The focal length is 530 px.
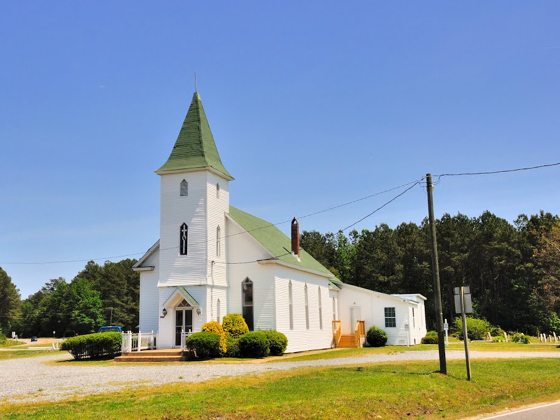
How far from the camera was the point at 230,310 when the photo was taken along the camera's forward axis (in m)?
33.3

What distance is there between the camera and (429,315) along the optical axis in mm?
66682

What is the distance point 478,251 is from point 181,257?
47.8m

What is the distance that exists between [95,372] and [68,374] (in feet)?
3.86

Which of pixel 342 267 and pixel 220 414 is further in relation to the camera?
pixel 342 267

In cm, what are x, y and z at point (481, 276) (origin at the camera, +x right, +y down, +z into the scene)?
(2586, 851, 6870)

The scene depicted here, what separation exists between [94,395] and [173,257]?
17808 mm

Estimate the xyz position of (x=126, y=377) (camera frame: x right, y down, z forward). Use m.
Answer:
(-5.65, 6.14, 19.44)

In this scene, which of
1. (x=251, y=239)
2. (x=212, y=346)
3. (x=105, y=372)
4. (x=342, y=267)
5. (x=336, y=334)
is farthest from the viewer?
(x=342, y=267)

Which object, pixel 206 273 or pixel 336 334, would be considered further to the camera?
pixel 336 334

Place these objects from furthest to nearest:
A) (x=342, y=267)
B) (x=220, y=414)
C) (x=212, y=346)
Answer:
(x=342, y=267)
(x=212, y=346)
(x=220, y=414)

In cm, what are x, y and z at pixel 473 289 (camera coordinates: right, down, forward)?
(2471, 1016, 6855)

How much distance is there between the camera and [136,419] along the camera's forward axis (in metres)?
11.1

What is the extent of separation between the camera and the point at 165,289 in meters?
31.5

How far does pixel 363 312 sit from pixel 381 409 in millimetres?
30258

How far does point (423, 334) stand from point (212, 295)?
22.9 metres

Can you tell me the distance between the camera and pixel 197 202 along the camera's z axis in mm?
32190

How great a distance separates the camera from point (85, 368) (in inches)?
945

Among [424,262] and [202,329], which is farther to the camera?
[424,262]

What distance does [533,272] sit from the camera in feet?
199

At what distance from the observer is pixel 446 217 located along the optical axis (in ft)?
224

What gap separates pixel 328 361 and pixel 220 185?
13.6 meters

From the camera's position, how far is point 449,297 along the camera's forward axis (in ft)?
225
